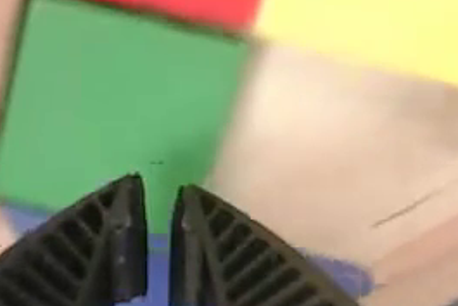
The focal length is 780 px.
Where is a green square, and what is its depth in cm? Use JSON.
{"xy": [120, 90], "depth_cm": 12.7}
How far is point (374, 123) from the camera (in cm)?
13.6
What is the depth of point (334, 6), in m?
0.126
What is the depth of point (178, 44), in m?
0.126
